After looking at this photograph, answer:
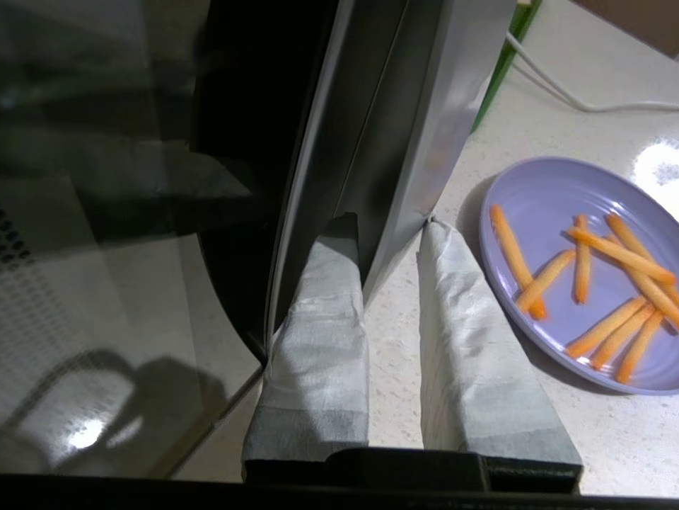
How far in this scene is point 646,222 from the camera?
0.359 metres

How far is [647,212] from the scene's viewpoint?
1.179ft

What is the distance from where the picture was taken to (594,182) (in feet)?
1.195

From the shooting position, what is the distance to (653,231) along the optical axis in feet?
1.170
